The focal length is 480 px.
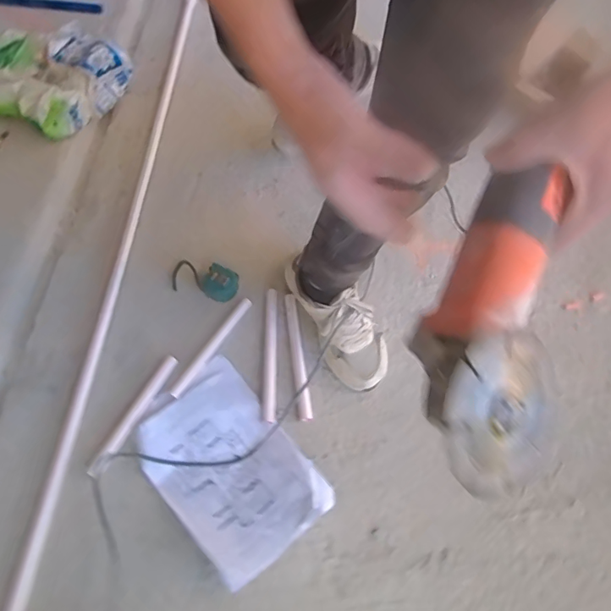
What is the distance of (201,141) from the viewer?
1.100m

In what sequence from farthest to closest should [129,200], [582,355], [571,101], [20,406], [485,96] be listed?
[129,200] > [582,355] > [20,406] > [485,96] > [571,101]

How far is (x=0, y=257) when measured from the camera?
3.092ft

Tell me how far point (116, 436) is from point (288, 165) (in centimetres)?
66.3

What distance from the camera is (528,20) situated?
1.442ft

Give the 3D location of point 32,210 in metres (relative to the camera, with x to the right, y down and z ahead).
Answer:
(-0.569, -0.198, 1.004)

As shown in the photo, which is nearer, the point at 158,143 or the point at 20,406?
the point at 20,406

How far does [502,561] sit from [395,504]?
17.9cm

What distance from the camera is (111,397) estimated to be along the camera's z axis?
0.818 metres

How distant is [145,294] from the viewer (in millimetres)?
934

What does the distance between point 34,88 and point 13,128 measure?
9.7cm

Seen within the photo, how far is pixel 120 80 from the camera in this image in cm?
110.1

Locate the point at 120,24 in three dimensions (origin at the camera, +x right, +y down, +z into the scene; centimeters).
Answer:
(-49.5, -75.3, 129.0)

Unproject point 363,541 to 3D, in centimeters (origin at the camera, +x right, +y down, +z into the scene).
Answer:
(9.0, 36.7, 75.1)

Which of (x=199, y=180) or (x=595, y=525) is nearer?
(x=595, y=525)

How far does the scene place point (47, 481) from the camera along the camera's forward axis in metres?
0.748

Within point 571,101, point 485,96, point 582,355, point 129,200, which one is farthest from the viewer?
point 129,200

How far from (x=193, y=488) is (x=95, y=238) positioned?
1.841ft

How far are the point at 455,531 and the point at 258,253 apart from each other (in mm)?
624

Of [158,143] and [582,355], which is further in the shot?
[158,143]

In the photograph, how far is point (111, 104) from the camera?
1112 millimetres

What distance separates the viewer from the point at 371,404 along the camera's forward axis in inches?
33.69

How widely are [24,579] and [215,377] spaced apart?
0.392m
